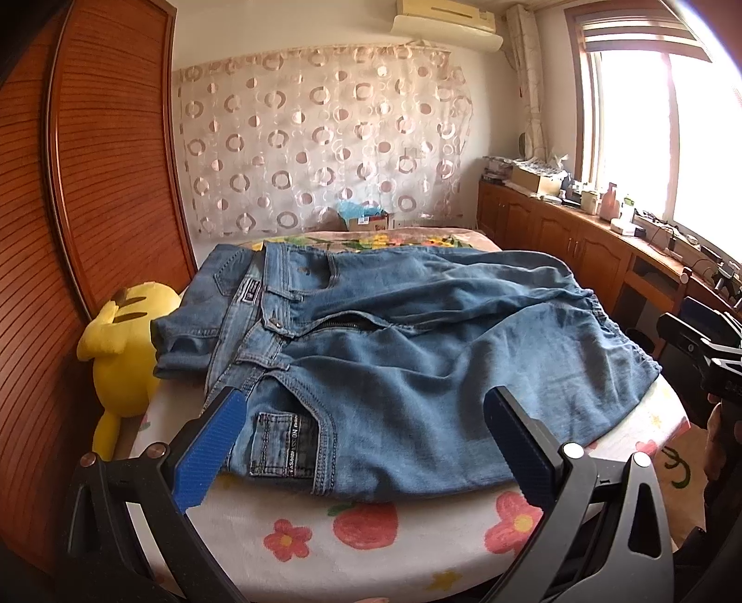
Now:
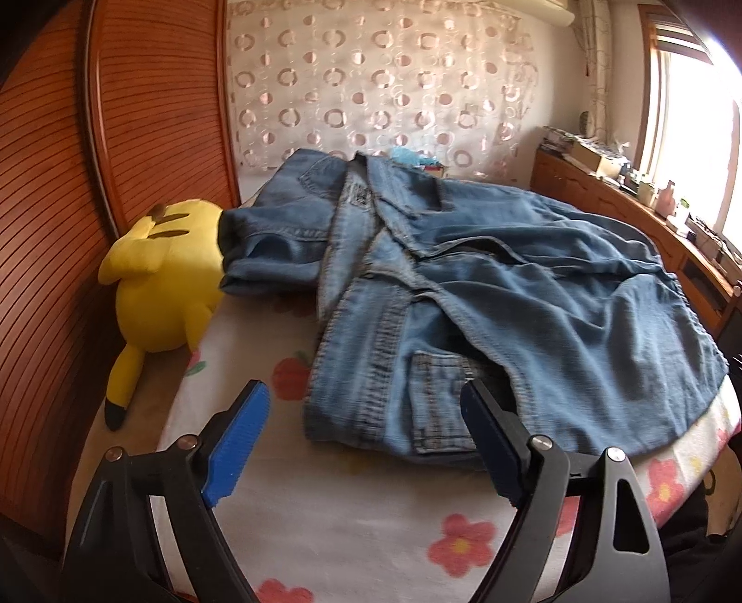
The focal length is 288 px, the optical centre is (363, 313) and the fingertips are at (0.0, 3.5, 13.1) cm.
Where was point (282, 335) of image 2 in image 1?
[196, 403]
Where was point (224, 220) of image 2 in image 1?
[153, 326]
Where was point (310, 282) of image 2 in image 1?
[204, 368]
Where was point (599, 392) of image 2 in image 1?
[424, 436]
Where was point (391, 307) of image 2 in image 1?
[245, 385]
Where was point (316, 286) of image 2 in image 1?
[207, 372]
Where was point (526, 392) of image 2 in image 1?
[331, 439]
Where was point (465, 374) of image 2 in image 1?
[293, 427]
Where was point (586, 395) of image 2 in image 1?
[408, 440]
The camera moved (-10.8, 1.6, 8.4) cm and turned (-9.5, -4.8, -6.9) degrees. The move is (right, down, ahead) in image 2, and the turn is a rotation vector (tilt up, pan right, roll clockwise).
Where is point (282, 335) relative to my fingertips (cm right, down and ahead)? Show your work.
In image 1: (196, 403)
Lens distortion: too large to triangulate
Depth ≈ 20.2 cm
Right of the camera = (x − centre x) × depth / focal length = (282 − 363) × 20.2 / 288 = -5.7 cm
Down from the camera = (y − centre y) × depth / focal length = (335 − 313) × 20.2 / 288 = 1.5 cm
From the fingertips = (right, down, depth) − fingertips = (-5.7, 1.5, 20.2) − (0.0, 3.5, 13.1) = (-5.7, -2.0, 7.1) cm
Is that point where the fingertips would close? no
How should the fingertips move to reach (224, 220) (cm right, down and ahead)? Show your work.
In image 1: (153, 326)
Lens distortion: too large to triangulate
Depth ≈ 20.4 cm
Right of the camera ≈ -11.2 cm
Down from the camera ≈ -7.5 cm
From the fingertips = (right, down, depth) − fingertips = (-11.2, -7.5, 20.4) − (0.0, 3.5, 13.1) = (-11.2, -11.0, 7.3) cm
Is that point where the fingertips would close? no
